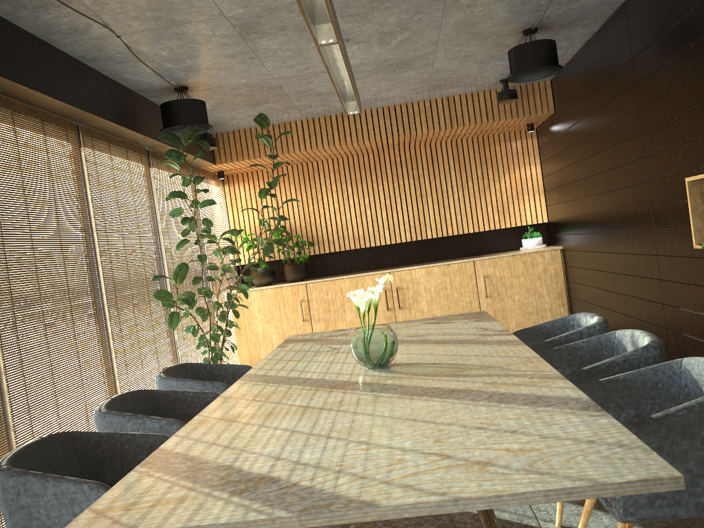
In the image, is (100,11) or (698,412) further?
(100,11)

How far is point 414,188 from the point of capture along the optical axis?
369 inches

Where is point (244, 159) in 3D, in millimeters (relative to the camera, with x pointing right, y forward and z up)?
(-1486, 8420, 1448)

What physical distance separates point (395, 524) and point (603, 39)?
4977mm

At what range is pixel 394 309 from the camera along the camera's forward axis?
8.89 meters

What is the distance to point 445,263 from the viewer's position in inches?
345

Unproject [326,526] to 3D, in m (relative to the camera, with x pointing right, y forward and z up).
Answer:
(-0.15, 3.71, -1.60)

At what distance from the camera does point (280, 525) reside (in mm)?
1740

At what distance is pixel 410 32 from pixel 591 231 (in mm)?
3362

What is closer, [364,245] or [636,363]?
[636,363]

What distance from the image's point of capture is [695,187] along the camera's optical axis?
420 cm

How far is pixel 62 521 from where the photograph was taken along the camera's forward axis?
2.59 meters

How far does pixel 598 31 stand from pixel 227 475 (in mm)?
5809

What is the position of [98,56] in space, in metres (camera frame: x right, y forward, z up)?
(-2.06, 4.96, 1.69)

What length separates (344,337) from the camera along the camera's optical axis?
5075mm

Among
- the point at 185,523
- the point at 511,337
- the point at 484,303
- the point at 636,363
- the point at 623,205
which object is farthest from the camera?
the point at 484,303

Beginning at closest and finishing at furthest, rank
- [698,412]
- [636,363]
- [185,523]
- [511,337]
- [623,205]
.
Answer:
[185,523], [698,412], [636,363], [511,337], [623,205]

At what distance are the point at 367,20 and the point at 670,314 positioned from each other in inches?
143

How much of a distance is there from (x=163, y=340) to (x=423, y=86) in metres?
4.27

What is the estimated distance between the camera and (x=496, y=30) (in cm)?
572

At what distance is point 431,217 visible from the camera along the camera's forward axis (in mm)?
9371

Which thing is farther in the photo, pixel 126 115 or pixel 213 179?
pixel 213 179

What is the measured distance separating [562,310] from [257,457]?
283 inches
